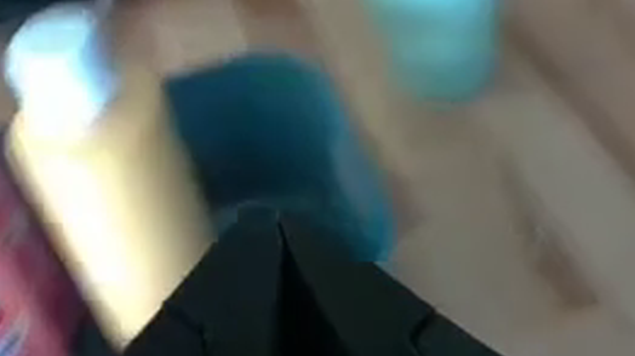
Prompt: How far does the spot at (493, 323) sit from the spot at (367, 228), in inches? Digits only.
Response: 2.8

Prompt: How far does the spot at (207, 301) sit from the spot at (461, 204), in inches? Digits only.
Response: 11.8

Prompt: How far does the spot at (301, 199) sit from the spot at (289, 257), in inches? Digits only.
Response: 11.1

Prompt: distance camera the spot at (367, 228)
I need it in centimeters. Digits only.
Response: 29.2

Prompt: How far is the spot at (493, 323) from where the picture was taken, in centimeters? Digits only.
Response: 32.3

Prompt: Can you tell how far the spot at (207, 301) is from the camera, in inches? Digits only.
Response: 3.0

